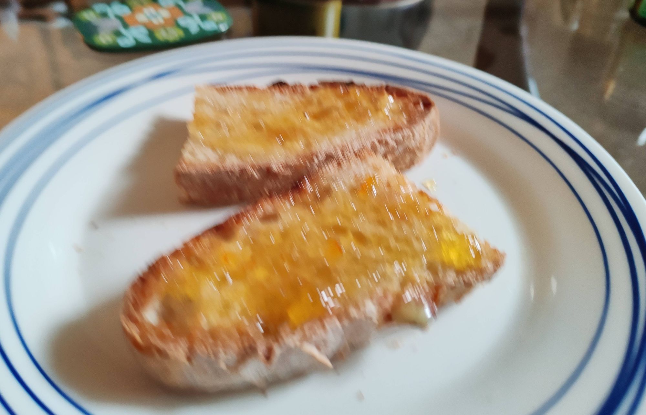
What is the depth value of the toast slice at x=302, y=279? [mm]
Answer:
157 mm.
